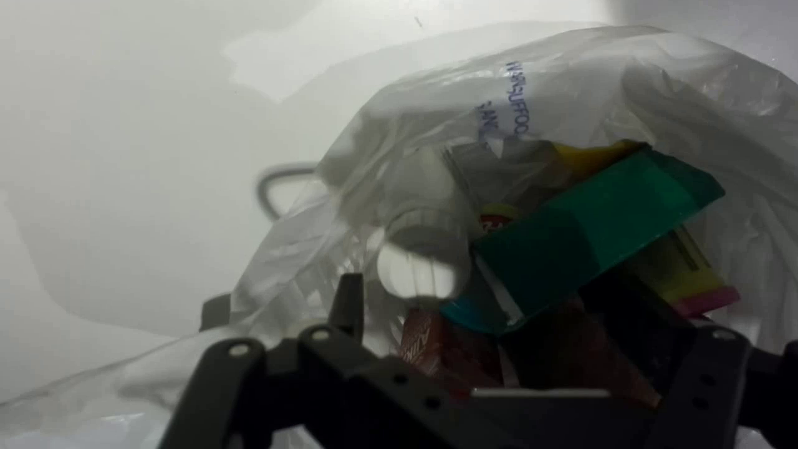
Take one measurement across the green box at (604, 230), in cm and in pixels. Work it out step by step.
True size ≈ 3.5 cm
Endpoints: (579, 184), (621, 261)
Size in the image = √((621 - 579)² + (261 - 184)²) = 88 px
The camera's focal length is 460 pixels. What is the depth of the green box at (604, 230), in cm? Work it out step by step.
Depth = focal length × true size / size in the image = 460 × 3.5 / 88 = 18.3 cm
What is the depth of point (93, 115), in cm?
26.6
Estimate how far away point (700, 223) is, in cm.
24.3
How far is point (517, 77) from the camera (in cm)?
15.9
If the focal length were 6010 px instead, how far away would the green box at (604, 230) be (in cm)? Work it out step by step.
Depth = focal length × true size / size in the image = 6010 × 3.5 / 88 = 239.0 cm
